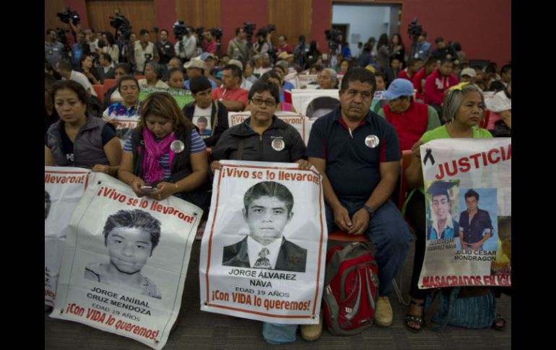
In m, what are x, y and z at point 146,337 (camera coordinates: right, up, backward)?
(-0.77, -0.95, -2.15)

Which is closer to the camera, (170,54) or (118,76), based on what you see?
(118,76)

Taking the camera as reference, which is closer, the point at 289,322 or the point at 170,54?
the point at 289,322

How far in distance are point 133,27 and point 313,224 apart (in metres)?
14.1

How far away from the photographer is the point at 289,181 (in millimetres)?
2359

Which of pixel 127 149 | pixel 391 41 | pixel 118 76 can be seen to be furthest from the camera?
pixel 391 41

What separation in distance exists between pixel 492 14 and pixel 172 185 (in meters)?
15.6

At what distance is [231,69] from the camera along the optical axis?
15.6ft

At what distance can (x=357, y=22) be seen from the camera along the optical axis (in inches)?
637

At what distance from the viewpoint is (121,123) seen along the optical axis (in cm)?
389

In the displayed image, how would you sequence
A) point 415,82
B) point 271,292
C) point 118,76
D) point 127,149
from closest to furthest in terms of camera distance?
point 271,292 < point 127,149 < point 118,76 < point 415,82

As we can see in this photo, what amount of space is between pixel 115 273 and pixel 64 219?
0.52 m

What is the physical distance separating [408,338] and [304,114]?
2.92m

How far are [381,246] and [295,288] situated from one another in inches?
23.9

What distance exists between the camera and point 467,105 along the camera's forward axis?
242 centimetres

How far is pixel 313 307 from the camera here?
84.3 inches

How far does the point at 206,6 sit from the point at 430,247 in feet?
43.6

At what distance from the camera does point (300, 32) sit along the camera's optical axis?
13.8 meters

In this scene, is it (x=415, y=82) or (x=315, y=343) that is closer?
(x=315, y=343)

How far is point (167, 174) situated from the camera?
2.63 m

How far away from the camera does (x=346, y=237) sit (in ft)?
7.82

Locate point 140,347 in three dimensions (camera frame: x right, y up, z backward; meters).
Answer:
(-0.81, -1.01, -2.15)

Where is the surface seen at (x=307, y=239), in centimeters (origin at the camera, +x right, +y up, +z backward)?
(17, -38, -218)
